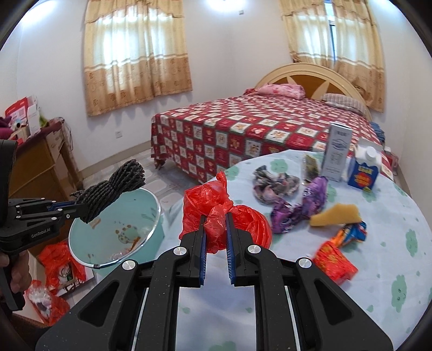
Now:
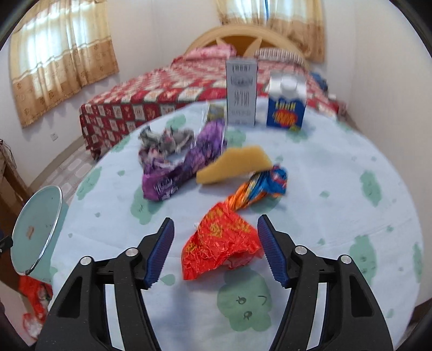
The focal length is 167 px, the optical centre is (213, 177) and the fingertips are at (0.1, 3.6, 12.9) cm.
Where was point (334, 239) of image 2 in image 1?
[386, 275]
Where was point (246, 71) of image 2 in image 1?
[344, 136]
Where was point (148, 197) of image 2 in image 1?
[273, 230]
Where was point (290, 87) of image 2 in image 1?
[372, 156]
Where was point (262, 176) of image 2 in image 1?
[353, 226]
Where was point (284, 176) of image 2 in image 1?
[365, 228]
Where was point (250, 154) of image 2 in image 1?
[350, 210]
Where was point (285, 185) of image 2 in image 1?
[366, 235]
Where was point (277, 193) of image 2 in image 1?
[360, 240]
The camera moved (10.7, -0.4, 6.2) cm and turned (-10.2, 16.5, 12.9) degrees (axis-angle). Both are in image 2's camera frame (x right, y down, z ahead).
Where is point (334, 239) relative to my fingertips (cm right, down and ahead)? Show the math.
In image 1: (386, 275)
Lens distortion: too large to triangulate
Depth ~ 13.6 cm
Right of the camera ~ 13.1 cm
Down from the camera ~ 6.7 cm
Offset = (right, down, depth) - fingertips = (13.1, 6.7, 13.6) - (0.1, 3.6, 12.9) = (13.0, 3.1, 0.7) cm
Would closing now pinch that exact spot? no
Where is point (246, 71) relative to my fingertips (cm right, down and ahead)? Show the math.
In image 1: (344, 136)
Lens distortion: too large to triangulate
Depth ~ 24.4 cm
Right of the camera ~ 5.7 cm
Down from the camera ~ -18.5 cm
Offset = (right, down, depth) - fingertips = (5.7, -18.5, 24.4) - (0.1, 3.6, 12.9) = (5.6, -22.1, 11.5) cm
Would closing now pinch that exact spot? no
